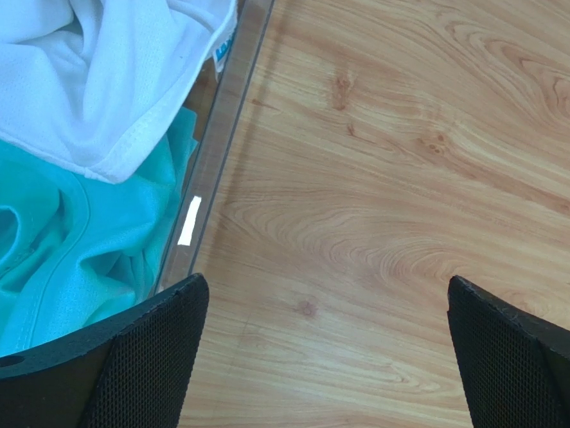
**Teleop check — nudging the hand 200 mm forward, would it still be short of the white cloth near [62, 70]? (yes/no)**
No.

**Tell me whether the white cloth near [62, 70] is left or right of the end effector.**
Left.

